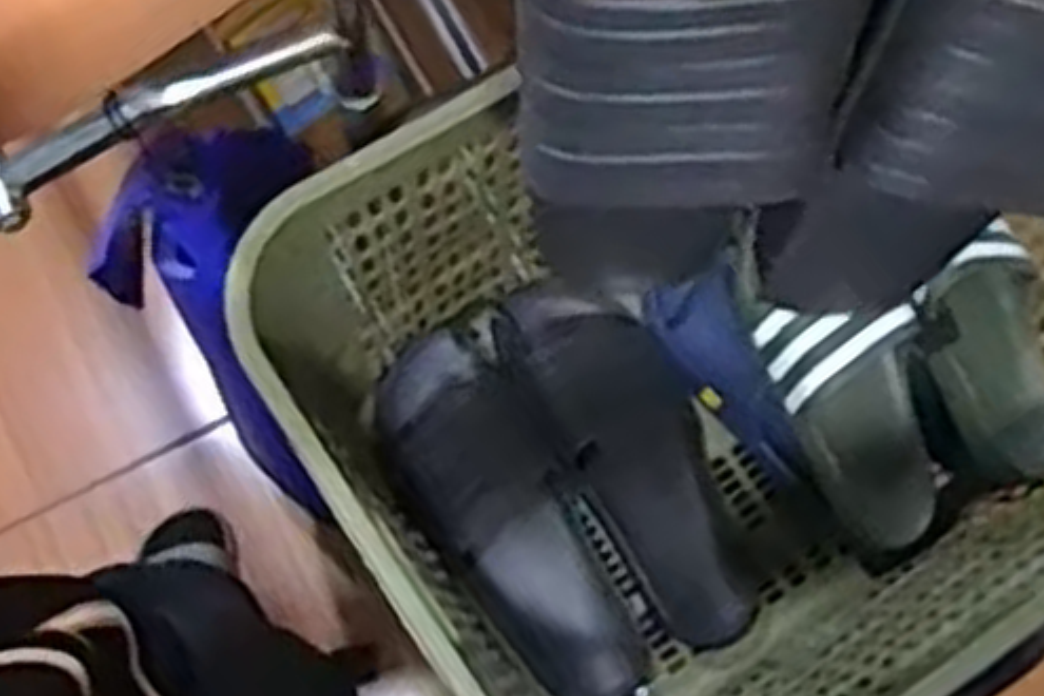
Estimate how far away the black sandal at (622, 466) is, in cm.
105.5
